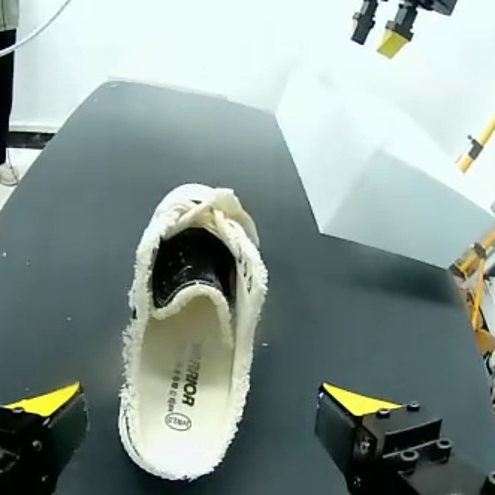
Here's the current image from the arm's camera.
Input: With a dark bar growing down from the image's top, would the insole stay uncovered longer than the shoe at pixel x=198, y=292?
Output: yes
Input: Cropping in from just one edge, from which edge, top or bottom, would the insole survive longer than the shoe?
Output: top
